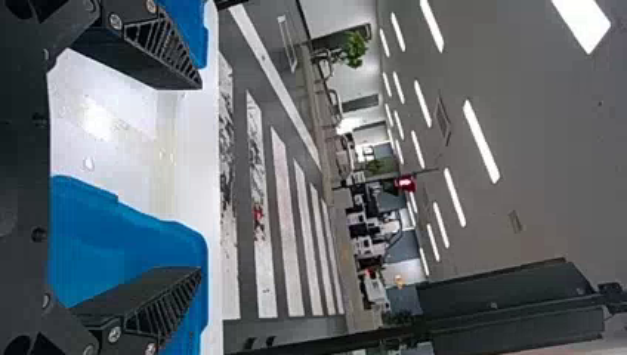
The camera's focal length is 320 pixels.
If you measured from the camera, how much farther would the surface at (278, 98) be than the surface at (604, 237)? Answer: ~2.39 m
Checking: how far is the surface at (314, 178) from the surface at (278, 98)? Answer: ~1.90 m
Let me know the depth of the surface at (258, 77). Answer: ~3.99 m
Kindly provide the distance between the surface at (85, 261) and the surface at (565, 320). Answer: ~1.76 m
Nearer to camera: the surface at (314, 178), or the surface at (85, 261)? Answer: The surface at (85, 261)
